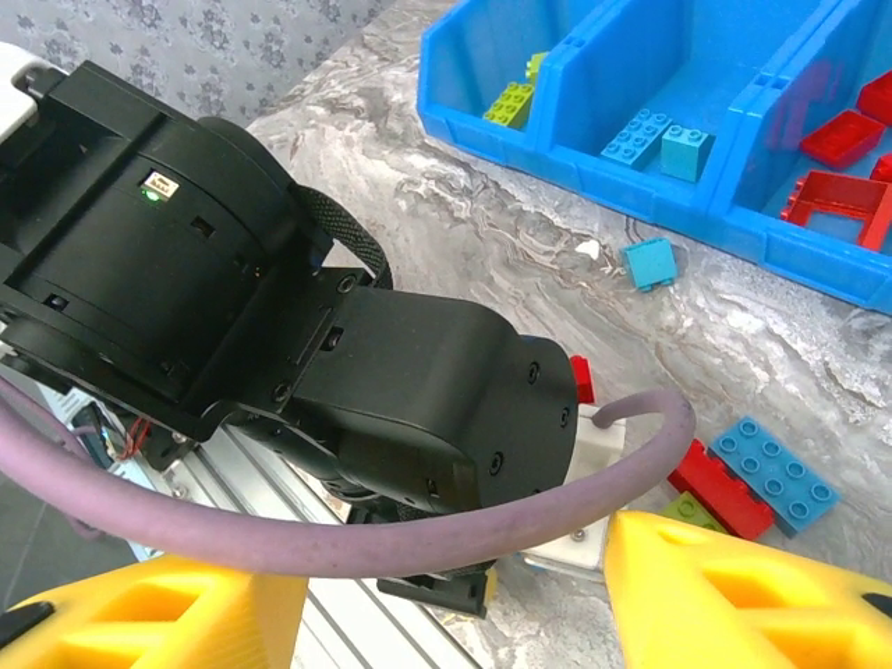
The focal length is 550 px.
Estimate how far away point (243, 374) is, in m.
0.162
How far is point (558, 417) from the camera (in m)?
0.162
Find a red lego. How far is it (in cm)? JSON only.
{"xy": [871, 91], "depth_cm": 42.7}
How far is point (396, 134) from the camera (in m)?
0.622
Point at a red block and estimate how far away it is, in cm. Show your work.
Position in the image: (701, 474)
Edge pixels: (707, 510), (736, 479)
Size in the image = sqrt((736 - 707)**2 + (510 - 479)**2) = 42 px
True size ~ 2.4 cm
Distance = focal length * true size / size in the image = 550 * 2.4 / 42 = 31.4 cm
